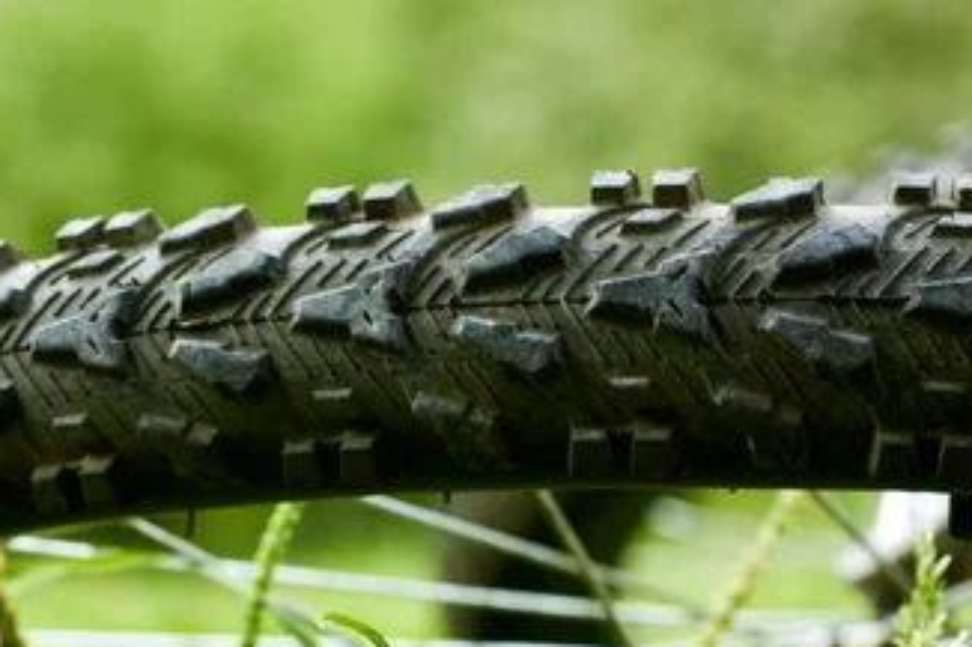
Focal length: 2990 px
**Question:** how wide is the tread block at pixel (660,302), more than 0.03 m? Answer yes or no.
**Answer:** no

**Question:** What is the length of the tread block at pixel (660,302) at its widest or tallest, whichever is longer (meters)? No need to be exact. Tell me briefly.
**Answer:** About 0.02 m.

